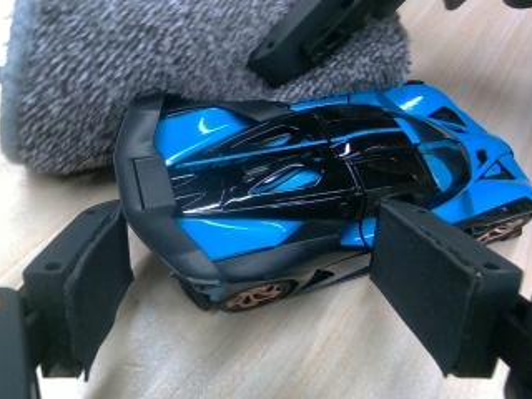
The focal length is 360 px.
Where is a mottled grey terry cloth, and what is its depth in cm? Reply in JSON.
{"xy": [98, 50], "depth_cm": 10.9}
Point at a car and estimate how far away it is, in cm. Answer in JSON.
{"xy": [256, 178], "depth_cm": 9.3}
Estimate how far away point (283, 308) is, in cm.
11.4
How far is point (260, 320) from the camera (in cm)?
11.1
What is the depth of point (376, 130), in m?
0.104
